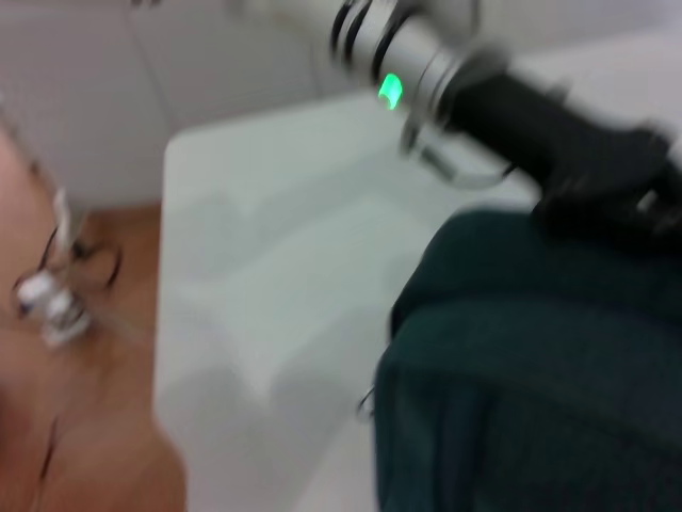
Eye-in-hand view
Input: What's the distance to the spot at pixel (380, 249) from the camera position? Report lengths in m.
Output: 0.544 m
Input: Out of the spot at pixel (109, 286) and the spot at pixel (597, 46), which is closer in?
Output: The spot at pixel (597, 46)
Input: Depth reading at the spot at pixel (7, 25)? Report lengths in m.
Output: 1.300 m
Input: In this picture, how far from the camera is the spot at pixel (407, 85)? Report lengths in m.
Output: 0.349 m
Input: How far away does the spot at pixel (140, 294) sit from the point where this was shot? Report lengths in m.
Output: 1.529 m
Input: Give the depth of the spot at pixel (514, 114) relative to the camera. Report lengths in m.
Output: 0.320 m
